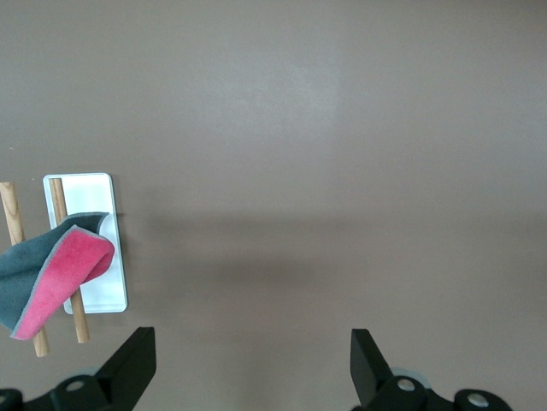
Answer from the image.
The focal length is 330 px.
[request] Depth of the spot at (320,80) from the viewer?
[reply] 20.2 in
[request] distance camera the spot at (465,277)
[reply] 22.8 in
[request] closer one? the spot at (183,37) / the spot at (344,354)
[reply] the spot at (183,37)
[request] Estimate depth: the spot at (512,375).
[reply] 24.3 in
